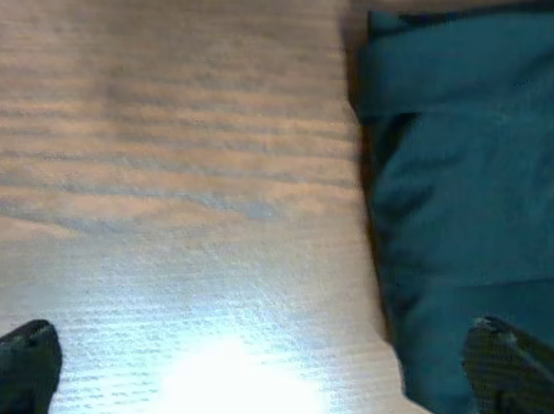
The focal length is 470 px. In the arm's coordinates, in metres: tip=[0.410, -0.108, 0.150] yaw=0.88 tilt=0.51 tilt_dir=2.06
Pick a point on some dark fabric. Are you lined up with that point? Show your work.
Dark fabric: pixel (498, 106)
Spot straight below the gripper: (201, 243)
Gap right in the image ~ 0.149 m
Gap up in the image ~ 0.073 m
Image right, in the arm's axes = (cos(yaw), sin(yaw)) = (cos(0.88), sin(0.88)) = (0.637, 0.771)
Image up, in the arm's axes = (-sin(yaw), cos(yaw)) = (-0.771, 0.637)
Move = gap right * image right + gap up * image up = 0.149 * (0.637, 0.771) + 0.073 * (-0.771, 0.637) = (0.039, 0.161) m
New position = tip + move = (0.410, -0.108) + (0.039, 0.161) = (0.449, 0.053) m
Length of the move = sqrt(0.039**2 + 0.161**2) = 0.166 m
Lined up (within 0.02 m)? 0.166 >= 0.02, so no
